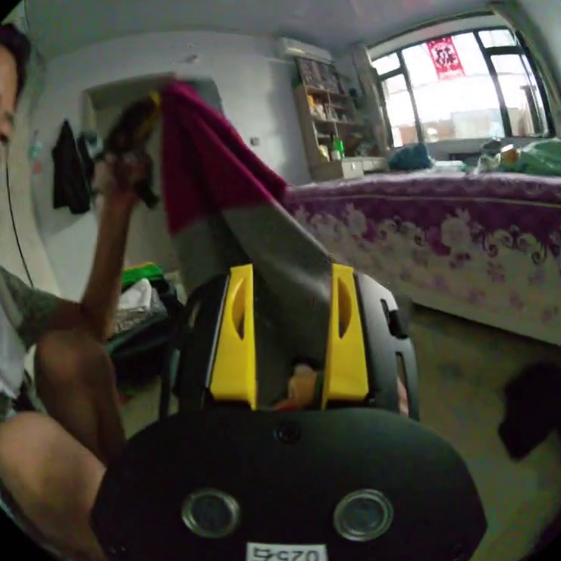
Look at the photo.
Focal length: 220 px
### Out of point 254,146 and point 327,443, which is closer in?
Point 327,443.

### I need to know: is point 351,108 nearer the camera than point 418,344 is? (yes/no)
No.

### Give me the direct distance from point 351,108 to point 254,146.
Around 181.8 cm.

